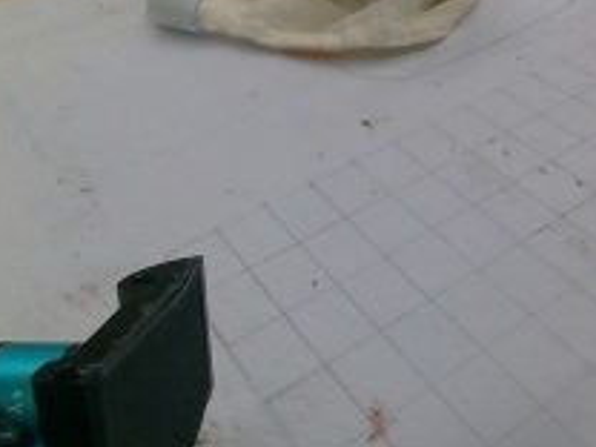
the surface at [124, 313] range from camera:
86 mm
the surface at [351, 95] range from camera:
280 mm
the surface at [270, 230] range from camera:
222 mm
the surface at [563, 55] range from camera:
290 mm
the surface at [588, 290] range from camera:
183 mm
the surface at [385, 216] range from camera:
219 mm
